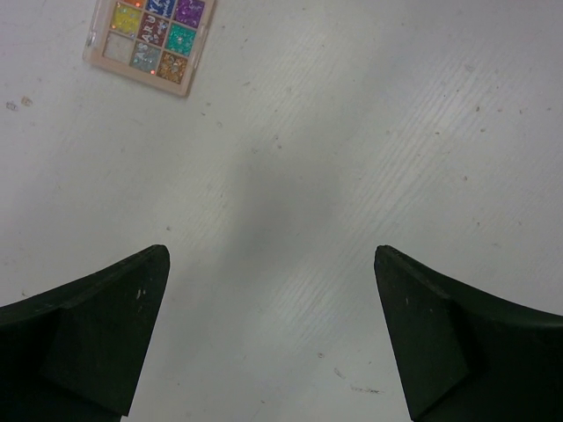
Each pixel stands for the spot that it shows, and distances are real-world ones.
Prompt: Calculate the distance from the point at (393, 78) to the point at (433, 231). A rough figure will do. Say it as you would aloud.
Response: eleven centimetres

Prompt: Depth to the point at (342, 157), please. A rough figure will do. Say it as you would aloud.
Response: twenty-five centimetres

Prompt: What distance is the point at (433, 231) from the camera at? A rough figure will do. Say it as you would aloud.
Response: twenty-six centimetres

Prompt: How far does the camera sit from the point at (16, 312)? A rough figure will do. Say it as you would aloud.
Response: eight centimetres

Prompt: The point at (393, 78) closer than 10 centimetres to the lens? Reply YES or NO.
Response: NO

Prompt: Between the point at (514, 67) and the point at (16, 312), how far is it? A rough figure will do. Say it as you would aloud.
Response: thirty centimetres

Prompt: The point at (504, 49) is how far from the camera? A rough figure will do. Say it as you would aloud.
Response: twenty-four centimetres

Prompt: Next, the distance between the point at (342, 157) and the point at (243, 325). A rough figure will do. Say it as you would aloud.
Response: fifteen centimetres

